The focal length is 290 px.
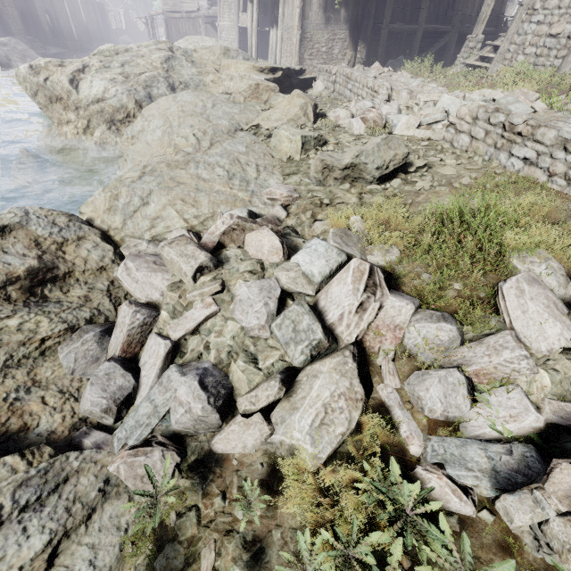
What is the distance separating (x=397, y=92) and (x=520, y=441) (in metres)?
7.93

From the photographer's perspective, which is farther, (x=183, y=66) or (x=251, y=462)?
(x=183, y=66)

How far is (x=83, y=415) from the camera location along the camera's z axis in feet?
8.03

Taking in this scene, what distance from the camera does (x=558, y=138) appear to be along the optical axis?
10.8 ft

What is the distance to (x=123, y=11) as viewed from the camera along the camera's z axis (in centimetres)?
7281

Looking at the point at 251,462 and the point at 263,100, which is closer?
the point at 251,462

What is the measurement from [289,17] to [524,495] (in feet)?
88.8

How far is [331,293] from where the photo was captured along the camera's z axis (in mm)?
2332

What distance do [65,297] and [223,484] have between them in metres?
2.60

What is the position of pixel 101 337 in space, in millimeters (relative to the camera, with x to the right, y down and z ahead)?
(-1780, 504, 2758)

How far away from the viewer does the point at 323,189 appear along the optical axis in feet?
13.4

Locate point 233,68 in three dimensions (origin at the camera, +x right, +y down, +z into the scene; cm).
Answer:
(-186, -773, 1016)

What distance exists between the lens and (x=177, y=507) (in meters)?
1.93

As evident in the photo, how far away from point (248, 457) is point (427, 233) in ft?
8.84

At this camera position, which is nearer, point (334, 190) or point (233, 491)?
point (233, 491)

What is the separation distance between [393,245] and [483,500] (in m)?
2.10

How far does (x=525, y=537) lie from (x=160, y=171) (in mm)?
5149

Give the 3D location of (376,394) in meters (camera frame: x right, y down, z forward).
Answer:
(0.64, 0.78, 2.03)

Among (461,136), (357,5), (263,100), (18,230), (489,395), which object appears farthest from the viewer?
(357,5)

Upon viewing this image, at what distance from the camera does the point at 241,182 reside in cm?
432

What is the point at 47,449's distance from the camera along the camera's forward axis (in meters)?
2.08

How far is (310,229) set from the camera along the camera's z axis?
3.62 meters

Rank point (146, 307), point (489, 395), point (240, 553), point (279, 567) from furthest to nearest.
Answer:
point (146, 307), point (489, 395), point (240, 553), point (279, 567)
